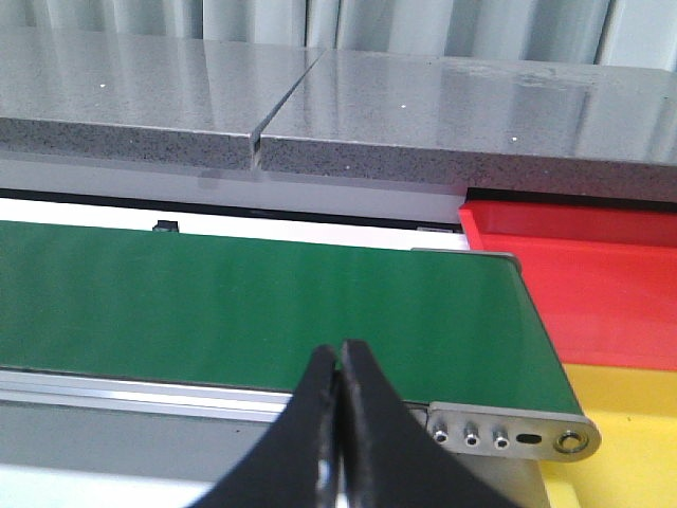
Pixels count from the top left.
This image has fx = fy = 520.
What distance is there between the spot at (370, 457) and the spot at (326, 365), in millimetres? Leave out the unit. 30
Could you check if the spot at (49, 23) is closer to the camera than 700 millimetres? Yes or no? No
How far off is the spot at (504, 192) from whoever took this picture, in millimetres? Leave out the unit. 541
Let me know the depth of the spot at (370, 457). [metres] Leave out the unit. 0.071
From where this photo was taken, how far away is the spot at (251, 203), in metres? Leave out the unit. 0.574
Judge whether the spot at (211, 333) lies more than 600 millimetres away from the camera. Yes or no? No
